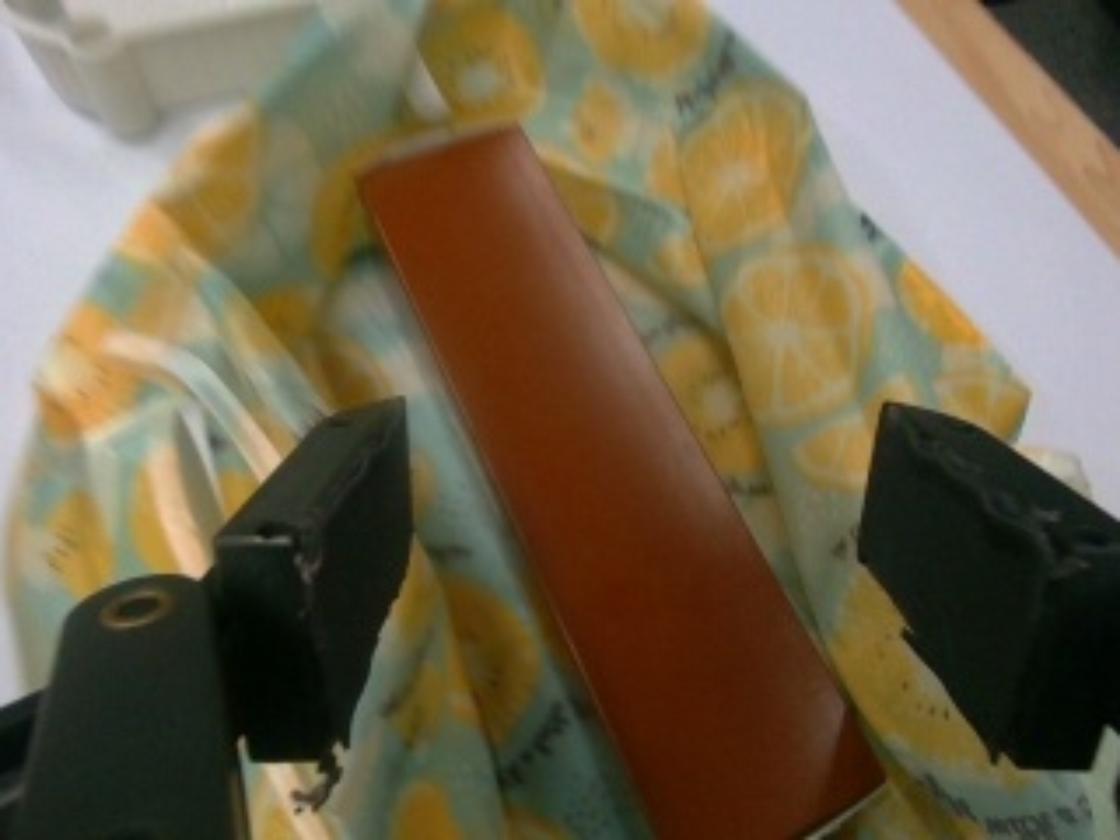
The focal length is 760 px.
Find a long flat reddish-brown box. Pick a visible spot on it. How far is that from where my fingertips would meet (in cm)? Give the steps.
Where the fingertips would meet: pixel (622, 463), depth ≈ 11.2 cm
Long flat reddish-brown box: pixel (610, 488), depth ≈ 17.2 cm
Forward = object depth - fingertip depth = 17.2 - 11.2 = 6.0 cm
Right of the fingertips ≈ 0.2 cm
Down from the fingertips ≈ 0.9 cm
Straight-line distance = √(forward² + right² + down²) = √(6.0² + 0.2² + 0.9²) = 6.1 cm
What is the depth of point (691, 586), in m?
0.166
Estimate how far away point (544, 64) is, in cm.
25.0
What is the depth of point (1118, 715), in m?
0.070
